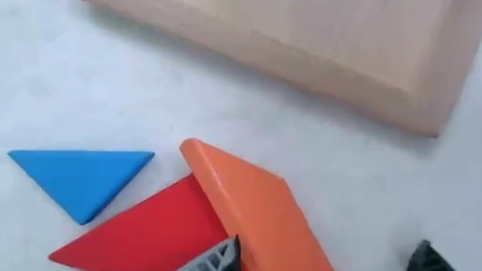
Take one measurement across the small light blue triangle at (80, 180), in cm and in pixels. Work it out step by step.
True size: about 2.6 cm
Opposite edges: (80, 224), (81, 150)
Size in pixels = sqrt((81 - 80)^2 + (224 - 150)^2) = 74 px
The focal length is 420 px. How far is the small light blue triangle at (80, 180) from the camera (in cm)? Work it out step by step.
Depth = focal length * true size / size in pixels = 420 * 2.6 / 74 = 14.8 cm
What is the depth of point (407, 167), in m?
0.140
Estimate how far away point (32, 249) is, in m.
0.154
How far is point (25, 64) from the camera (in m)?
0.147
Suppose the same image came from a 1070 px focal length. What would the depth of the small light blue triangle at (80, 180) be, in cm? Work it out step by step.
Depth = focal length * true size / size in pixels = 1070 * 2.6 / 74 = 37.6 cm
